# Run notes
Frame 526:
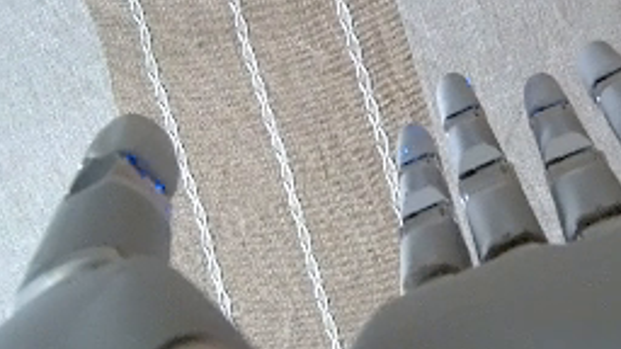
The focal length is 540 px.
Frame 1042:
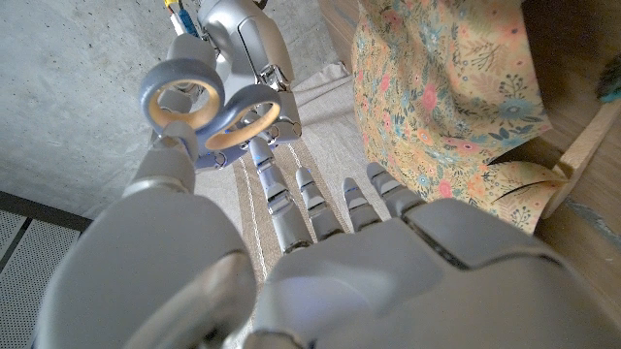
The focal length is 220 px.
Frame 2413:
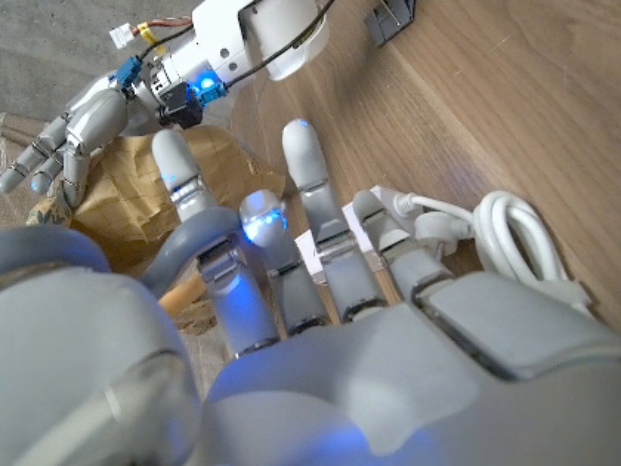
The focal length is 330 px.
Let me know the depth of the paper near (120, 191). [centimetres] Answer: roughly 33 centimetres
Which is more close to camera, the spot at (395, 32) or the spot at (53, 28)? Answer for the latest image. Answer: the spot at (395, 32)
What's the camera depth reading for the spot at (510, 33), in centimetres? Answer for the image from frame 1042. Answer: roughly 12 centimetres
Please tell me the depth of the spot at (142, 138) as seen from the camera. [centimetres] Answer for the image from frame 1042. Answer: roughly 98 centimetres
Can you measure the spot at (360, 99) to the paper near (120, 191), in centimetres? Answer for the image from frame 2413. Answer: roughly 29 centimetres
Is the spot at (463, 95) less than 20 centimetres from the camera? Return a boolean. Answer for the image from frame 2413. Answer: false
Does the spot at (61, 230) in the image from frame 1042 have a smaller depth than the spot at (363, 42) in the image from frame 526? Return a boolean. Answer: false
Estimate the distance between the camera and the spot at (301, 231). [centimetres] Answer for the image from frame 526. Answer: roughly 59 centimetres
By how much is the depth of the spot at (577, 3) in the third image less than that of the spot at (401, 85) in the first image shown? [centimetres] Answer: 30 centimetres
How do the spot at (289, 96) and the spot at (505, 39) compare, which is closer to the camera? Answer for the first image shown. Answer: the spot at (505, 39)
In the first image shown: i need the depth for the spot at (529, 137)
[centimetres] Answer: roughly 48 centimetres
